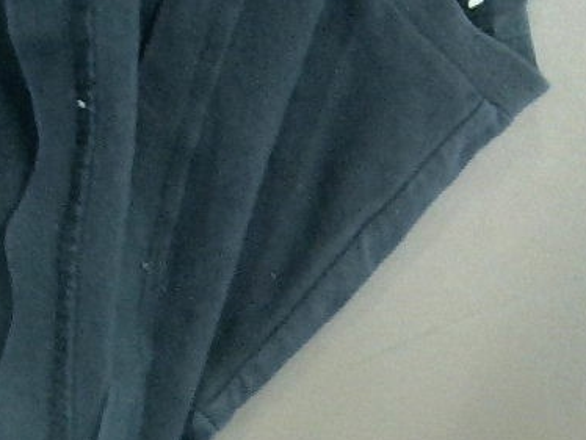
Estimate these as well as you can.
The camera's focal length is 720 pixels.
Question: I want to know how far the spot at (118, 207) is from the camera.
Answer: ~17.5 cm.

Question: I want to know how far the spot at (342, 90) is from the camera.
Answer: ~21.1 cm.

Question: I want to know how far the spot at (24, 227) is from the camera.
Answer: ~17.3 cm.

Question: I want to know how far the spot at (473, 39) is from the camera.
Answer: ~21.7 cm.

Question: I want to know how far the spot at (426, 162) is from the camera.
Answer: ~21.3 cm.

